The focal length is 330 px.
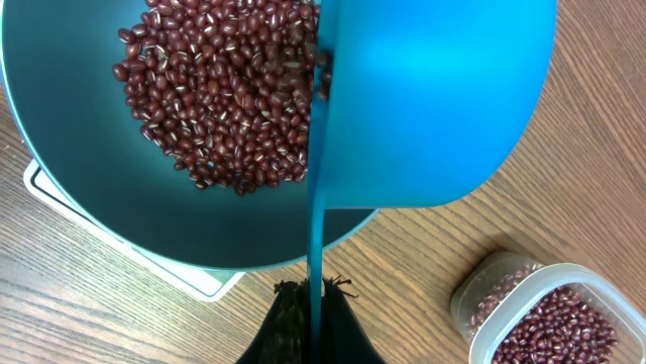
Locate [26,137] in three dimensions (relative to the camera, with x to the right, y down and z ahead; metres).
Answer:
(-0.111, -0.016, 0.122)

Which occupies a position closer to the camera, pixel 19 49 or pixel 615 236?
pixel 19 49

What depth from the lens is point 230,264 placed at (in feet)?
0.490

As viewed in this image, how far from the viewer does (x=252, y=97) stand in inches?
7.21

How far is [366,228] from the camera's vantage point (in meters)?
0.267

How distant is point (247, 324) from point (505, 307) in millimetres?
196

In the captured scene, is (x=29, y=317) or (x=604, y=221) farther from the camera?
(x=604, y=221)

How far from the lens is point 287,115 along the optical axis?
7.45 inches

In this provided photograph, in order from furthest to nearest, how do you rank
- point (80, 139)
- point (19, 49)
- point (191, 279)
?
point (191, 279) > point (80, 139) > point (19, 49)

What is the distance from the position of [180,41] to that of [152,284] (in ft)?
0.594

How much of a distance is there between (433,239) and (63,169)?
0.836 feet

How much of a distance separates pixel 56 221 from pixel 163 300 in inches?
3.72

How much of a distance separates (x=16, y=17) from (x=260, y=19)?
0.333 ft

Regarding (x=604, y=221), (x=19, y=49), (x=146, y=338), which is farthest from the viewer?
(x=604, y=221)

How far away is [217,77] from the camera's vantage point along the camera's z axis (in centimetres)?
17.6

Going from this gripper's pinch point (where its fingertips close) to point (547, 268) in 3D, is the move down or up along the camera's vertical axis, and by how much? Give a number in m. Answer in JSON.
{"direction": "down", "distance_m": 0.026}

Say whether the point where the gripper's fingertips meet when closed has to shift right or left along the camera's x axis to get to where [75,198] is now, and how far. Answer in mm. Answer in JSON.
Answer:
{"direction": "left", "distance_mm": 98}

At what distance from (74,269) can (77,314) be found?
1.50 inches

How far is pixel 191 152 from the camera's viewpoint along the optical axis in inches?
7.48

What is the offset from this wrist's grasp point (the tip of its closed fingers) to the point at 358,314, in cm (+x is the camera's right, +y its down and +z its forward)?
(3.4, 8.2, 19.1)

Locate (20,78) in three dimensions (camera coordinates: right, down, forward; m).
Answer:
(-0.113, -0.039, 0.122)

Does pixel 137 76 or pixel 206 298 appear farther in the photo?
pixel 206 298

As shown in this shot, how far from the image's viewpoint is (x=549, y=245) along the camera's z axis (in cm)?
29.9

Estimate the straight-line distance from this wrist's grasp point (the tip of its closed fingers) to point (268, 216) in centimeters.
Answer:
9.7

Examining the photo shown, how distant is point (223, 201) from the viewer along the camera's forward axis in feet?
0.632

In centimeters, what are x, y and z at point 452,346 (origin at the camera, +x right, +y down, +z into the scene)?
(12.6, 15.8, 31.0)

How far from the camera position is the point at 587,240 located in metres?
0.305
